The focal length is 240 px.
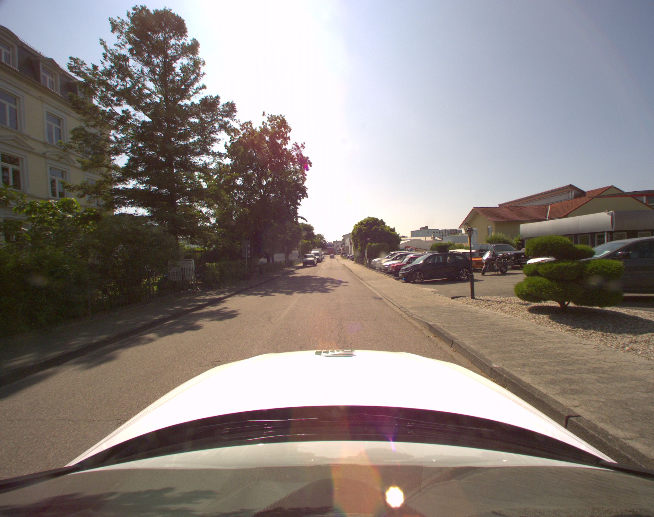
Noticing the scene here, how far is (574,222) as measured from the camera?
1831cm

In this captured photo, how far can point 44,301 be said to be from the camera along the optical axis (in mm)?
5685

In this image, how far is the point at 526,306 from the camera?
600cm

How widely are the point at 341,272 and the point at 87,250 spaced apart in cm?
1826

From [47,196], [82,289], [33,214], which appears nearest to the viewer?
[82,289]

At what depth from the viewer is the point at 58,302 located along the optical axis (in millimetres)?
6065

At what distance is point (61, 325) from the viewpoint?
238 inches

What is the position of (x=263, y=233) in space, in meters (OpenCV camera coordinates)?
(-5.91, -2.01, 21.18)

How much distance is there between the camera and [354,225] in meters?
33.9

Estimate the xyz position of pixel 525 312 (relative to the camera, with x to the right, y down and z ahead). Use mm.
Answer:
(4394, 1236, 5547)

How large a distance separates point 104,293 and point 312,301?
7190mm

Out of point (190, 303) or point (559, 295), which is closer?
point (559, 295)

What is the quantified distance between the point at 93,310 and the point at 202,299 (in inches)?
128

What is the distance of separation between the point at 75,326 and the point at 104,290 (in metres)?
2.54

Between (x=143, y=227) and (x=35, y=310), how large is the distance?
3663mm

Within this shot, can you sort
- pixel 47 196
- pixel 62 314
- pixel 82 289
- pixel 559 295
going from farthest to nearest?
pixel 47 196 → pixel 82 289 → pixel 62 314 → pixel 559 295

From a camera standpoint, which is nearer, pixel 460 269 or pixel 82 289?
pixel 82 289

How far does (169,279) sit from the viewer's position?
13257 millimetres

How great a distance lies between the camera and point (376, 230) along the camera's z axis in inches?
1192

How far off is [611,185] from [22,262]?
43.0 m

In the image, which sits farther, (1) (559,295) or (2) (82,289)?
(2) (82,289)

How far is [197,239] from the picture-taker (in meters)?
15.3

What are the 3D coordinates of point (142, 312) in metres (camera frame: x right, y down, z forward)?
(-5.88, 1.70, 7.59)
